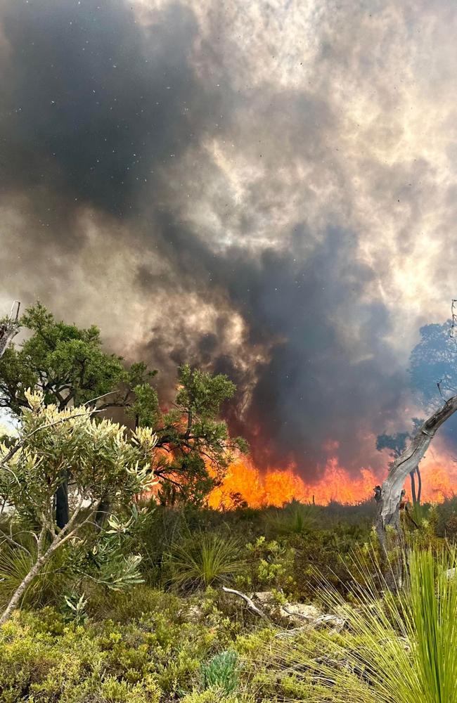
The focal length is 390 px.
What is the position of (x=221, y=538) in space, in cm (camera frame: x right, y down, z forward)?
(-18, 464, 961)

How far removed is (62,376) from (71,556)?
743 cm

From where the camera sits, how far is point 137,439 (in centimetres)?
616

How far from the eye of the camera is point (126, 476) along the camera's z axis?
18.7 feet

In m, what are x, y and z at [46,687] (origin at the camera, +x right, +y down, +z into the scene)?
(-1.74, 3.21, 3.71)

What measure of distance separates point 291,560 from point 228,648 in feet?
13.8

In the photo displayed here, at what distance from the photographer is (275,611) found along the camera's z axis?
19.8ft

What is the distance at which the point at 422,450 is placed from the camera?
815 centimetres

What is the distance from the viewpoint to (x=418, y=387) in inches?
1170

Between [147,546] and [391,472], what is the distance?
5.93 m

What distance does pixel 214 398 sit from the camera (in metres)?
13.0

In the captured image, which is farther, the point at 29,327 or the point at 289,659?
the point at 29,327

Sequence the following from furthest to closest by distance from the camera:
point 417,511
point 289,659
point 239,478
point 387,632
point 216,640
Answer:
point 239,478, point 417,511, point 216,640, point 289,659, point 387,632

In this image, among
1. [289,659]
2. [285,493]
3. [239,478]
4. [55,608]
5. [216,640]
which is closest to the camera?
[289,659]

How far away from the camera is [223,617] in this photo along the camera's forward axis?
20.0 feet

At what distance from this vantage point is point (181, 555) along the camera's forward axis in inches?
347

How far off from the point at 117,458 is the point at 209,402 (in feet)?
24.6

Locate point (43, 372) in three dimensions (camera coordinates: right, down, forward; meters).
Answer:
(-6.05, 0.70, 12.72)

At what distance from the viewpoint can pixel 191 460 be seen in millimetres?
12445

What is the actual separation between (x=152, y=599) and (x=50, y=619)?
62.7 inches

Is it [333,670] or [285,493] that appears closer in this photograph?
[333,670]

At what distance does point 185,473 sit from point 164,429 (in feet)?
5.30

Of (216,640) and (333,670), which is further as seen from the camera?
(216,640)
